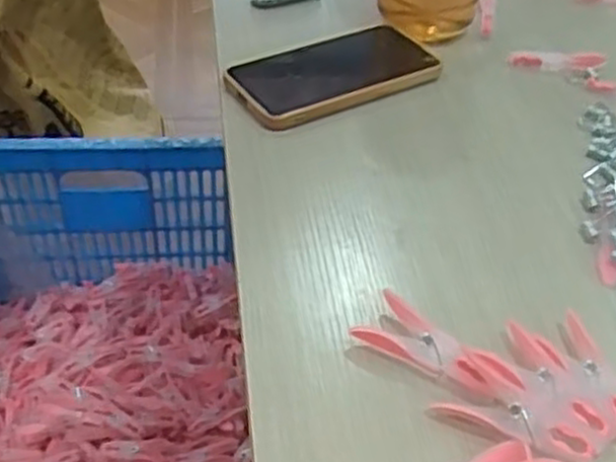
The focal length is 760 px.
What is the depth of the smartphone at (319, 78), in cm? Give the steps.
Edge pixels: (241, 104), (430, 52)
Physical span across the line of sight ≈ 14.8 cm
Span in pixels = √((430 - 241)² + (104 - 52)²) = 196 px
Depth = focal length × physical span / span in pixels = 760 × 14.8 / 196 = 57.4 cm
